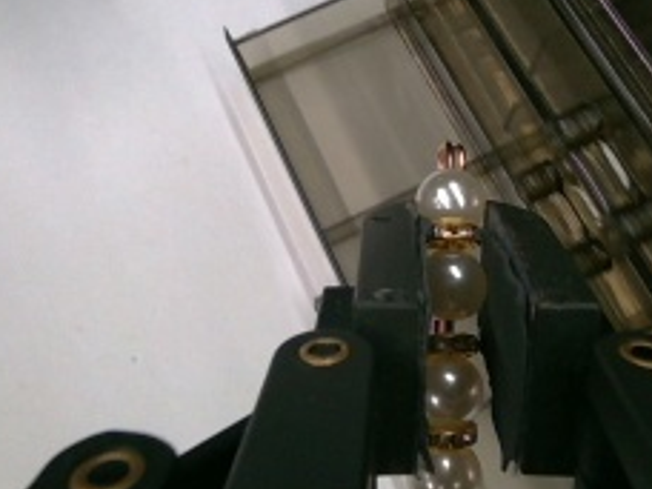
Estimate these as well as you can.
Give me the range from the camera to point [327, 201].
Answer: That's 22.8 centimeters.
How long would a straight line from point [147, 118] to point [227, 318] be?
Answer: Best guess: 8.6 centimeters.
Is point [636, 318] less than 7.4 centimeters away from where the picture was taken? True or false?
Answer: false
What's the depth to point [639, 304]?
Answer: Maybe 15.6 centimeters.
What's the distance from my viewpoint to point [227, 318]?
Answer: 22.2 centimeters.
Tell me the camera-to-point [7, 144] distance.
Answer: Roughly 24.7 centimeters from the viewpoint.
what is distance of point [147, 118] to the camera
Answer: Looks like 24.5 centimeters.
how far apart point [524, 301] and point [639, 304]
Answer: Approximately 10.0 centimeters.
